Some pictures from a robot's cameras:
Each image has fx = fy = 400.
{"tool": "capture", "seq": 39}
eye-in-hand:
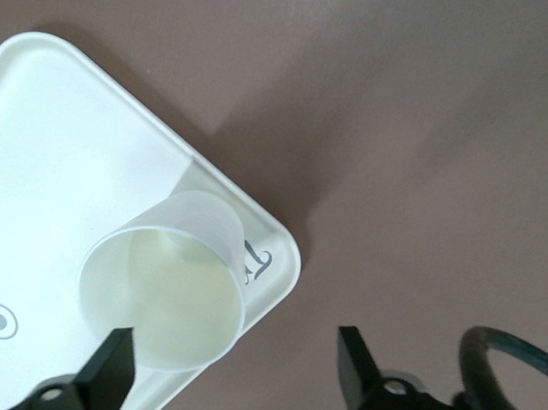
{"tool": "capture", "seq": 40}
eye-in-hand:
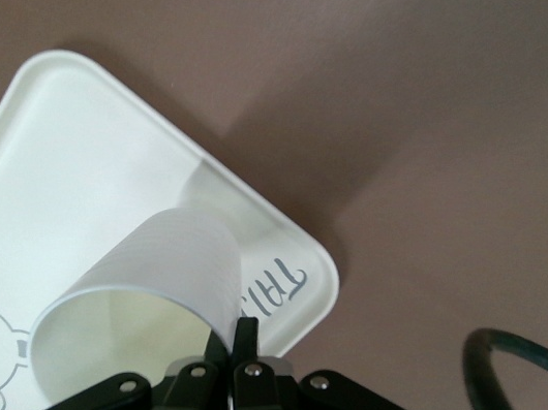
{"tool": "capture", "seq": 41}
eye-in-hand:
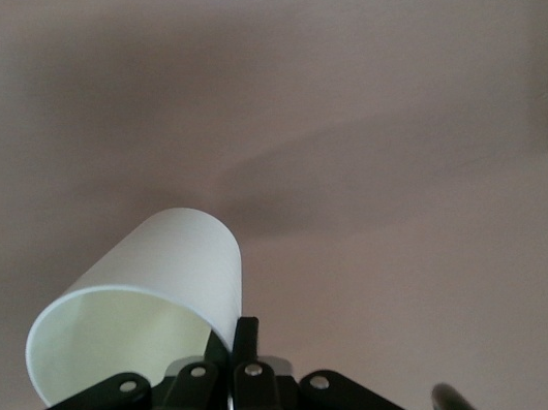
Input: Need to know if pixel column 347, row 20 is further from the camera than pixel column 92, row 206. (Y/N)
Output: N
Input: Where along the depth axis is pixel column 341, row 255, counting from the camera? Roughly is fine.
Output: 0.28 m
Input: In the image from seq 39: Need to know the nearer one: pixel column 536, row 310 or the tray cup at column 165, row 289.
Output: The tray cup at column 165, row 289
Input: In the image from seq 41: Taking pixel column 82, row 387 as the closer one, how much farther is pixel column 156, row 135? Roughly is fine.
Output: 0.08 m
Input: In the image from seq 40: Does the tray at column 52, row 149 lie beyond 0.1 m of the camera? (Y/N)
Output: Y
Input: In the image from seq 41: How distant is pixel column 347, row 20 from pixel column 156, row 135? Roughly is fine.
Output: 0.12 m
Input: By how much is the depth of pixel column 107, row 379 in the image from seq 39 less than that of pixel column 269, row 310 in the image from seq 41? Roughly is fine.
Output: 0.17 m
